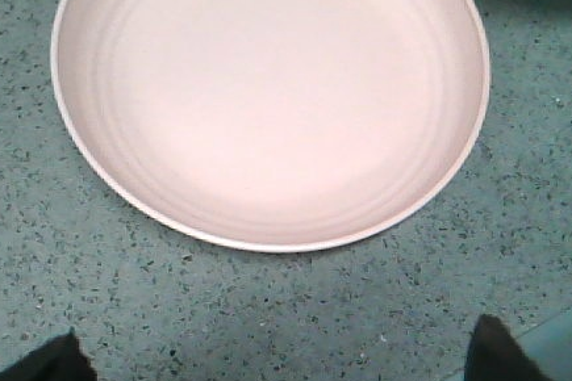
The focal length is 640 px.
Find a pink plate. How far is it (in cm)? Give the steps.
Pixel: (272, 103)
Endpoints: (59, 105), (485, 105)
Apparent span = 485 - 59 = 426 px
True span ≈ 18.7 cm
Depth = focal length × true span / apparent span = 640 × 18.7 / 426 = 28.1 cm
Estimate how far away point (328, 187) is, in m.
0.299
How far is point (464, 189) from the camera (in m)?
0.307
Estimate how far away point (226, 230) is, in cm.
27.6
